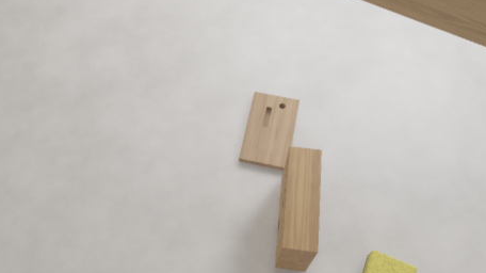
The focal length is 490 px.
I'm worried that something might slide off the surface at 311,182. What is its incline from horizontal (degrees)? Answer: 0°
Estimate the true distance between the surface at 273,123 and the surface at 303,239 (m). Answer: 0.224 meters
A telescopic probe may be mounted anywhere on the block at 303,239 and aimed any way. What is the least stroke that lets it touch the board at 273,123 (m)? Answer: 0.011 meters
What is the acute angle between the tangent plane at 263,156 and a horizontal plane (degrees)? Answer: 0°
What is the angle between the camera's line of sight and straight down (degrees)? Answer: 26°
